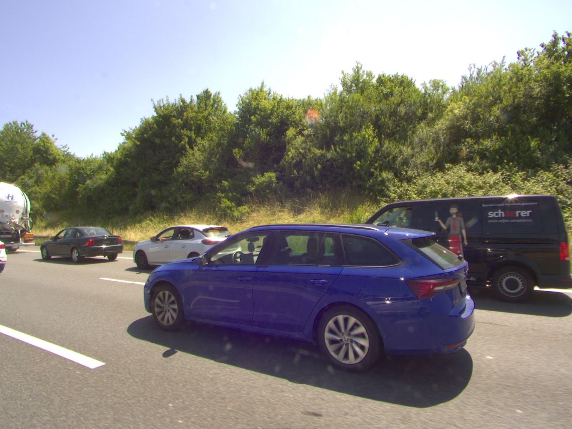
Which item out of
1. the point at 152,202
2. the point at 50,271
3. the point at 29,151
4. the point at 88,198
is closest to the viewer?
the point at 50,271

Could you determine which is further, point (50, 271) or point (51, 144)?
point (51, 144)

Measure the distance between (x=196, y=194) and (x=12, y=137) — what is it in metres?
36.4

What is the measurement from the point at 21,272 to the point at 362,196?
17.1 metres

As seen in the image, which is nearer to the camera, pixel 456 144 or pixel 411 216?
pixel 411 216

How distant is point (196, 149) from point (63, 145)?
3782 cm

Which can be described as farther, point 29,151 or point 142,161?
point 29,151

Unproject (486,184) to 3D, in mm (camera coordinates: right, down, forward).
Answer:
(9516, -1354, 16886)

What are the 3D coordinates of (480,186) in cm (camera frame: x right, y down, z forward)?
(915, -127, 1672)

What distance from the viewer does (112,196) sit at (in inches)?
1312

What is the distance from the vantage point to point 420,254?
3.40 metres

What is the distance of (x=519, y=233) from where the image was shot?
639cm

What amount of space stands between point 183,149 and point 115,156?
1171cm

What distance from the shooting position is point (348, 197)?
71.5ft

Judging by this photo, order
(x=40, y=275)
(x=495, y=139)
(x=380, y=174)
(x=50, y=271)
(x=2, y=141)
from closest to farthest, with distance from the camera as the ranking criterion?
(x=40, y=275) → (x=50, y=271) → (x=495, y=139) → (x=380, y=174) → (x=2, y=141)

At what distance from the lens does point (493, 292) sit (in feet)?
24.3

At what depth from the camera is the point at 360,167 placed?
21729 millimetres

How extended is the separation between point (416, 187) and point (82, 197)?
3137 cm

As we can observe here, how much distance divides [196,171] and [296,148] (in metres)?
9.57

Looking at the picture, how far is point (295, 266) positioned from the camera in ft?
13.0

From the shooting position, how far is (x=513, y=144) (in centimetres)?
1795

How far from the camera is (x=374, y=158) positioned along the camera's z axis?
21.8 m

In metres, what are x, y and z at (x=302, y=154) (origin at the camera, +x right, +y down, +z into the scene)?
(1.21, -4.12, 25.05)
